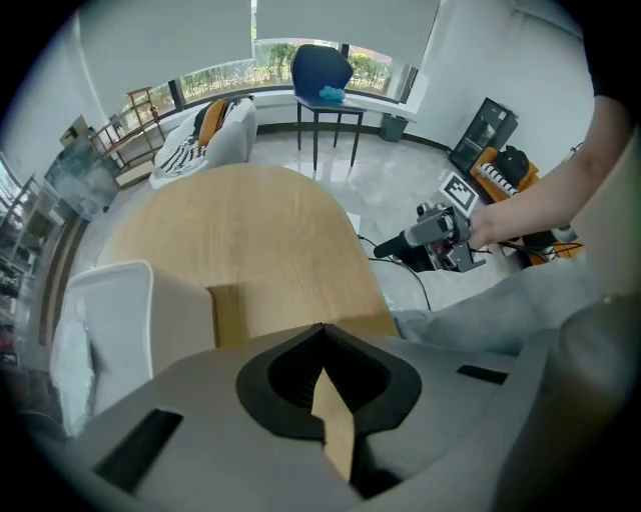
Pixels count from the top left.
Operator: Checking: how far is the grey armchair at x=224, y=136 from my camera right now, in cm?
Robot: 63.1 cm
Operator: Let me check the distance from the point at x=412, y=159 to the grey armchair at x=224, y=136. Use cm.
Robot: 171.1 cm
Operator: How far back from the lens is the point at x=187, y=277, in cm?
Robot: 15.2 cm
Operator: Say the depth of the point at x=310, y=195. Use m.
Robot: 0.233 m
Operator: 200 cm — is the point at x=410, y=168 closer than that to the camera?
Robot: Yep
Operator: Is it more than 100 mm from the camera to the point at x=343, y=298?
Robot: Yep
